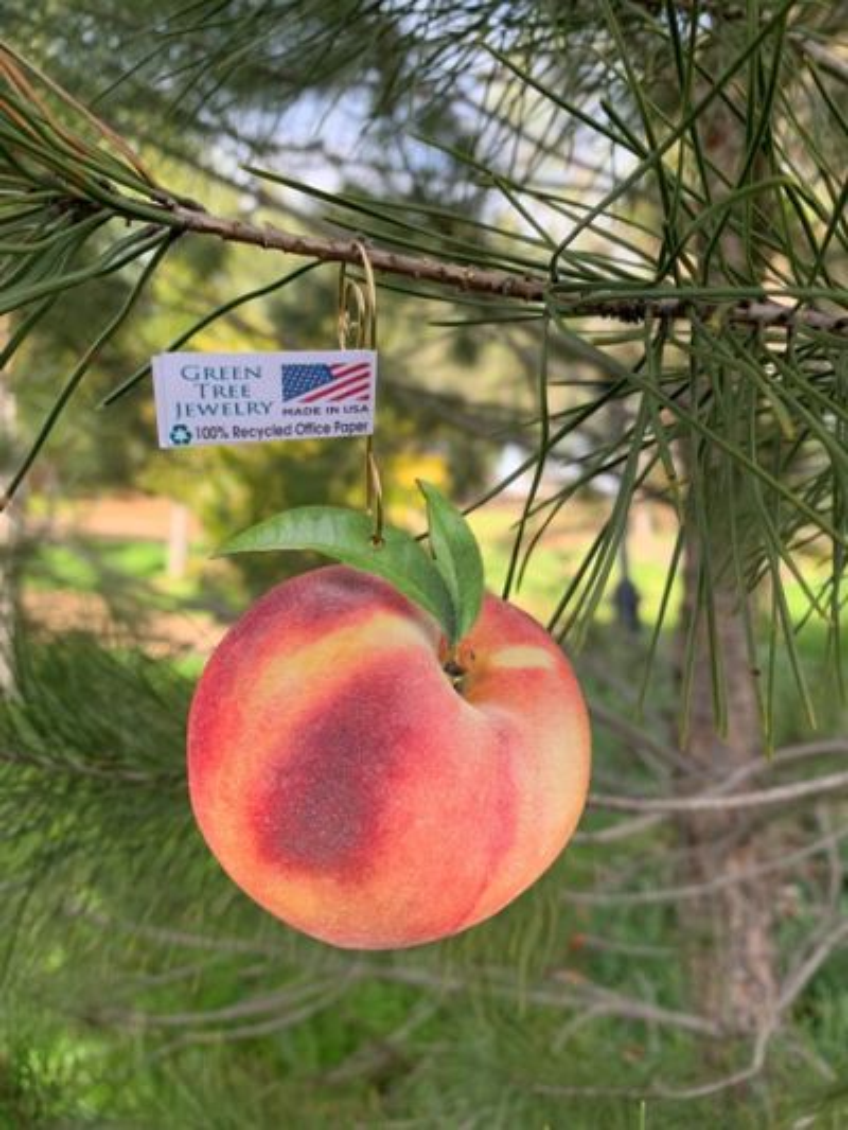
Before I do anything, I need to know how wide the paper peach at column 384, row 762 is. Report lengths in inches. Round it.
3 inches
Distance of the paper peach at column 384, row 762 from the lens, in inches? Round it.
12 inches
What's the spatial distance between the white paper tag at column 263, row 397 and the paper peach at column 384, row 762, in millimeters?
73 millimeters
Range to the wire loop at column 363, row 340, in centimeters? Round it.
33 centimeters
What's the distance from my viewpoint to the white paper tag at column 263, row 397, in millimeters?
327 millimeters
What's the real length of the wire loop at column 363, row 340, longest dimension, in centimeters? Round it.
6 centimeters
